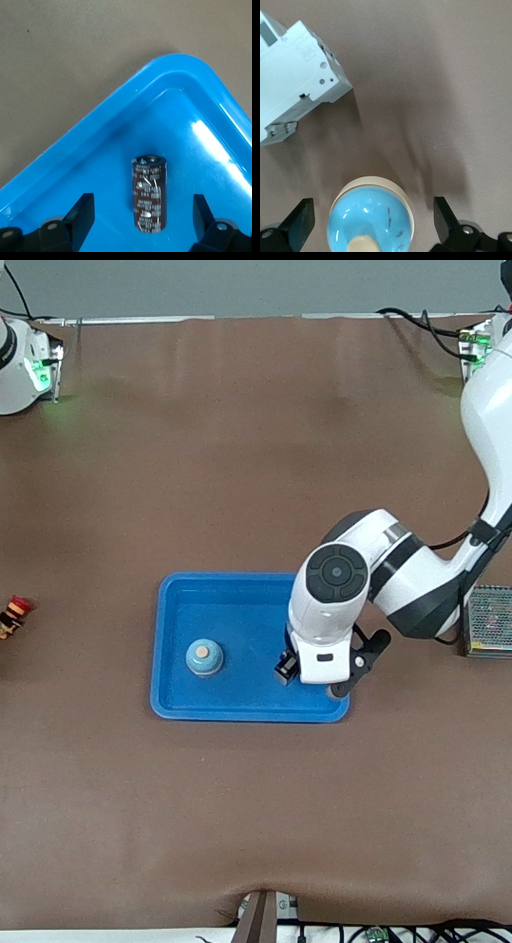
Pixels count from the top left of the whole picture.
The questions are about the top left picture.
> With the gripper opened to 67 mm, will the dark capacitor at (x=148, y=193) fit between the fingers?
yep
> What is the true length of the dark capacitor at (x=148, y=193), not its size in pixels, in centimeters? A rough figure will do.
around 7 cm
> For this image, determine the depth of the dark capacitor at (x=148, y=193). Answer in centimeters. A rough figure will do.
around 18 cm
